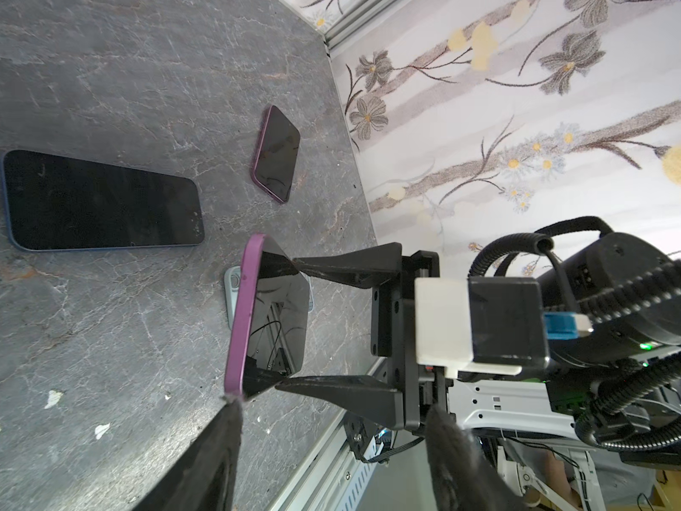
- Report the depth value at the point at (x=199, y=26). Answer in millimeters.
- 373 millimeters
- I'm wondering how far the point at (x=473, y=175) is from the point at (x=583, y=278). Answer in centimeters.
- 57.9 centimeters
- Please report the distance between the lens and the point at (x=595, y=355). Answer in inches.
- 6.4 inches
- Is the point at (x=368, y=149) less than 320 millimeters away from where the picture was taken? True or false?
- false
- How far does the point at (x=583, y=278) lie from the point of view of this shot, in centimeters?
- 15.9 centimeters
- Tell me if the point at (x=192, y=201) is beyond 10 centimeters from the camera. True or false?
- true
